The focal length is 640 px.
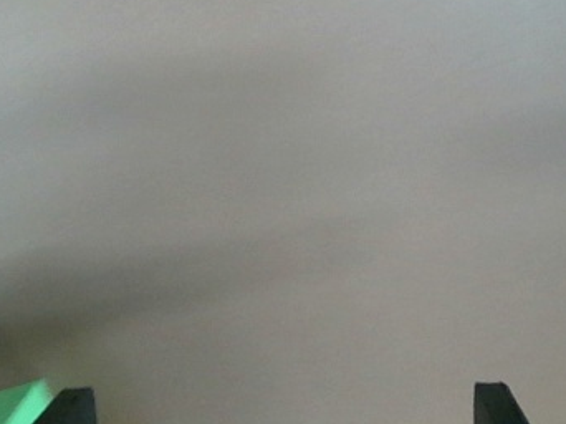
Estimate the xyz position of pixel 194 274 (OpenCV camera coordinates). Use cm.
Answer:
(-5.1, 3.6, 38.1)

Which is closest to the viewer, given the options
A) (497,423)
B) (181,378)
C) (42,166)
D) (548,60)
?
(497,423)

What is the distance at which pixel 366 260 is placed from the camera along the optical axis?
374 millimetres

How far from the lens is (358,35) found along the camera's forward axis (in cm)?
33.6

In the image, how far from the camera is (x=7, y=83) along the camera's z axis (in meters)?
0.352

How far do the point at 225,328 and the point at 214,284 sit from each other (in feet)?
0.096

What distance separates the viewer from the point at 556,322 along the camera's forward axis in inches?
15.03

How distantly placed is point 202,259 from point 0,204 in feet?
0.385

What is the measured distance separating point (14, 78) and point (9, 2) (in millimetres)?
40

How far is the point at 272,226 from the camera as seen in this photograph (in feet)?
1.215

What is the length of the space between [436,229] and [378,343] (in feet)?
0.260

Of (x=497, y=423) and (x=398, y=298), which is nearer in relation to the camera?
(x=497, y=423)

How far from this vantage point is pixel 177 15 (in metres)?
0.337

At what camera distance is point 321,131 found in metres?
0.352

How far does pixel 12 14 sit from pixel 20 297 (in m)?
0.162

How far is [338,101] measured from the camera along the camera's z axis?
0.347 meters

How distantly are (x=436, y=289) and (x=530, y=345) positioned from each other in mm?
71

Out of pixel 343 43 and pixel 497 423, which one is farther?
pixel 343 43

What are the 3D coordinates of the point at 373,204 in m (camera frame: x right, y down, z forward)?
(0.052, -0.004, 0.364)

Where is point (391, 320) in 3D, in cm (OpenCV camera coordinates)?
(6.5, 6.4, 38.5)

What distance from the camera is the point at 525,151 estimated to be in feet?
1.150

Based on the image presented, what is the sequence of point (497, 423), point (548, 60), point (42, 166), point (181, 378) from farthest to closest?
point (181, 378) → point (42, 166) → point (548, 60) → point (497, 423)

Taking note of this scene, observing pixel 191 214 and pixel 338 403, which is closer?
pixel 191 214
